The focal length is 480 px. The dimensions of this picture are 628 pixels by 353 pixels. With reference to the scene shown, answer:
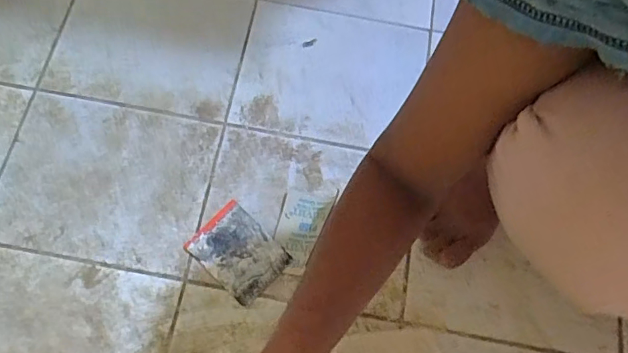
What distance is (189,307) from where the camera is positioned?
0.525 metres

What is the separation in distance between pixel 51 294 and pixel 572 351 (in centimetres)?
58.5

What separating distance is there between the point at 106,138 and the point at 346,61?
1.078 feet

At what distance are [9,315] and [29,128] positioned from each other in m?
0.225

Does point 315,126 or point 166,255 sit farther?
point 315,126

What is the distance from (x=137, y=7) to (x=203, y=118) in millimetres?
228

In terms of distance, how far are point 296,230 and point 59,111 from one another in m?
0.338

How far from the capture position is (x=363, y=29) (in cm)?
66.3

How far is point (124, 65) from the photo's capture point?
1.993 ft

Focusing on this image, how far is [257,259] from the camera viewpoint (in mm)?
546

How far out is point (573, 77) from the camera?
264 millimetres

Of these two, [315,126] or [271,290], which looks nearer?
[271,290]

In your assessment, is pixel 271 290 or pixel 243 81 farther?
pixel 243 81

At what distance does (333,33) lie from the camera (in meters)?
0.654

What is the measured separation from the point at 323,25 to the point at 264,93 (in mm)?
130

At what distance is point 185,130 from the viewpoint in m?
0.589

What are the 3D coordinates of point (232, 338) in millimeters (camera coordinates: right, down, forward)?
(-90, 179, 520)

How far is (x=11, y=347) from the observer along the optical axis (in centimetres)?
49.6

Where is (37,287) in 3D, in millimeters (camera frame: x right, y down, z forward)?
(-308, 124, 519)

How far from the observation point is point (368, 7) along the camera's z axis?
2.217ft

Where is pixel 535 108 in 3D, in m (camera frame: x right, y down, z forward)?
(0.120, -0.037, 0.264)
